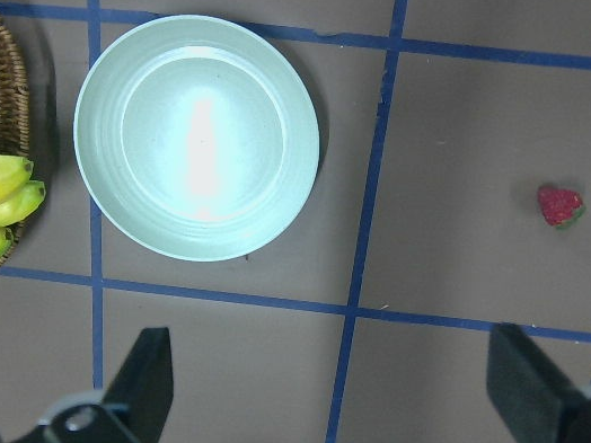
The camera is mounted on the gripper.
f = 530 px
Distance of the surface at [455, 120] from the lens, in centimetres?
42.7 centimetres.

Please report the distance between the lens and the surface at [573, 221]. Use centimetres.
44.5 centimetres.

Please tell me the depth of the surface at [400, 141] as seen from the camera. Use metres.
0.435 metres.

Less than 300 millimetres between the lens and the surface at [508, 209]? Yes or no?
No.

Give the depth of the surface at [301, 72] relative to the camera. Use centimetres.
41.9 centimetres.

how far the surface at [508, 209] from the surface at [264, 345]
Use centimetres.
25.4 centimetres.

